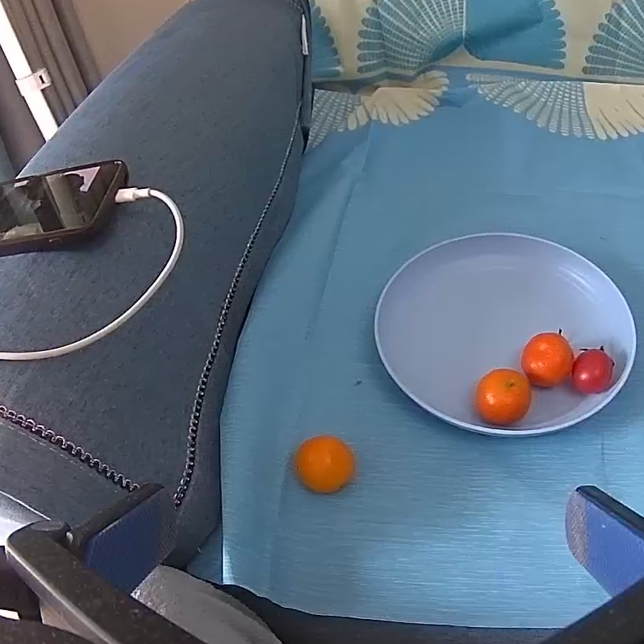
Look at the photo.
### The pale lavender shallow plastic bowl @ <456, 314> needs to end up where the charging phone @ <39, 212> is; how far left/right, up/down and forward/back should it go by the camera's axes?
0.283 m left, 0.062 m up and 0.124 m back.

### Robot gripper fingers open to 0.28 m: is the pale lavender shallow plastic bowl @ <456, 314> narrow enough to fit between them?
Yes.

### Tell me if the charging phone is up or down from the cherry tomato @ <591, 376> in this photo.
Up.

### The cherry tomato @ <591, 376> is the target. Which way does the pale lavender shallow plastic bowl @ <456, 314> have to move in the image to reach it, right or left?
Right.

